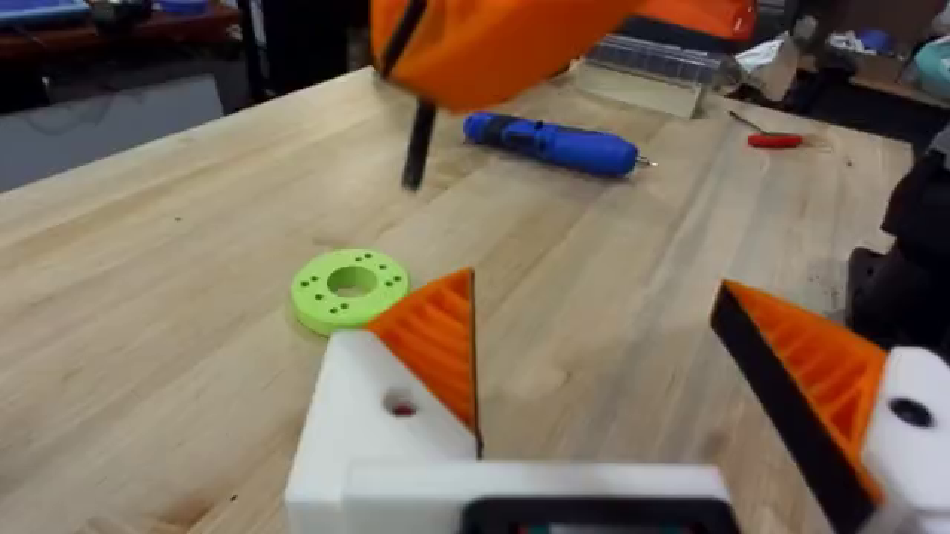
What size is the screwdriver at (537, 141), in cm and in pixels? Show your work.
True size: about 23.6 cm
Endpoints: (464, 128), (655, 163)
Size in the image = sqrt((655 - 464)^2 + (163 - 128)^2) = 194 px
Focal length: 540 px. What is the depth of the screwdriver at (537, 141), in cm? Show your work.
Distance from the camera = focal length * true size / size in the image = 540 * 23.6 / 194 = 65.7 cm
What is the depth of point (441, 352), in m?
0.158
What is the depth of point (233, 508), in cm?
28.8
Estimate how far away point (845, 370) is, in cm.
15.1
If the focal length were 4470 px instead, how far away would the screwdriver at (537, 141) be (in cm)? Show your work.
Distance from the camera = focal length * true size / size in the image = 4470 * 23.6 / 194 = 543.8 cm
